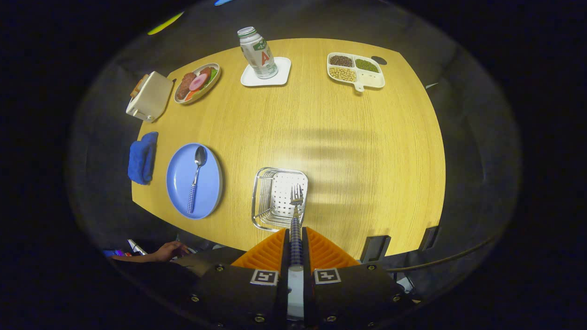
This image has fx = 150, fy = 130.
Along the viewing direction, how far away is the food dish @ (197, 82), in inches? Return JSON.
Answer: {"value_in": 15}
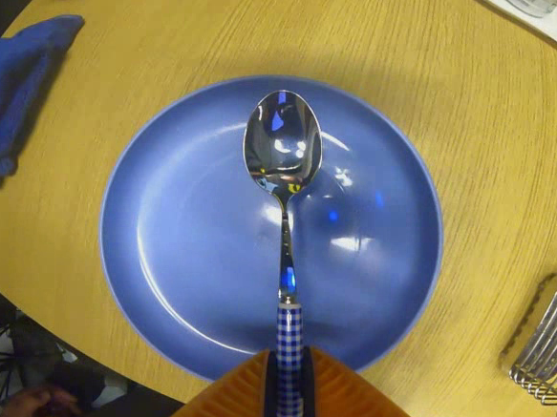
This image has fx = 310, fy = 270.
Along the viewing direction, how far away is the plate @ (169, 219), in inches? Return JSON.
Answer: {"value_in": 8}
